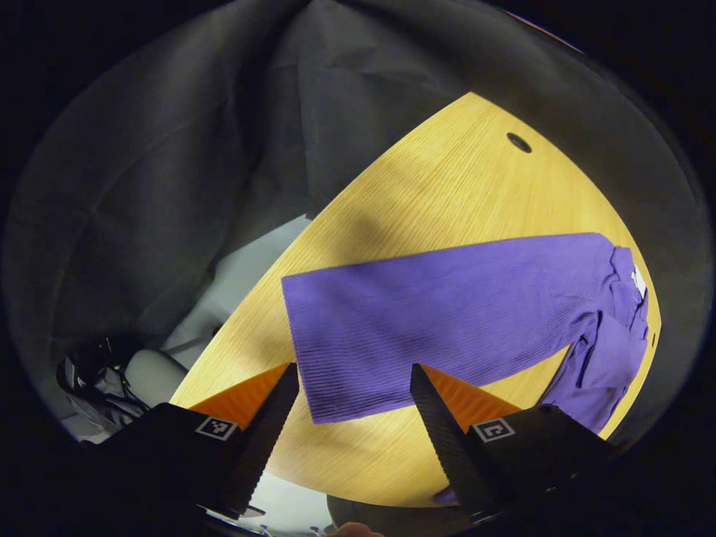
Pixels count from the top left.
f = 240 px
Of the point at (x=240, y=241) and the point at (x=214, y=201), the camera is farther from the point at (x=240, y=241).
The point at (x=450, y=203) and the point at (x=307, y=186) differ in depth, and the closer of them is the point at (x=450, y=203).
From the viewpoint of this photo, the point at (x=526, y=134) is 31.9 centimeters away.
In this image, the depth of the point at (x=375, y=124) is roughly 61.7 centimeters.
The point at (x=240, y=241) and the point at (x=375, y=124) sit about 81.7 centimeters from each other.
The point at (x=214, y=201) lies at a distance from the point at (x=526, y=134) of about 87.7 centimeters.
The point at (x=450, y=203) and the point at (x=286, y=129) are 68.6 centimeters apart.
The camera's distance to the point at (x=286, y=129) comes out to 63.7 centimeters.
